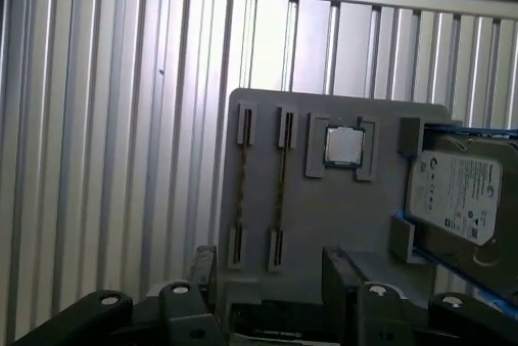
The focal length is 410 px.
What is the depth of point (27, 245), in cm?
36.8
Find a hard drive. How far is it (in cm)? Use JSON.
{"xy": [481, 215], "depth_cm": 27.2}
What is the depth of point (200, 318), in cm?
9.0
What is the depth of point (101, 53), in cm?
36.6
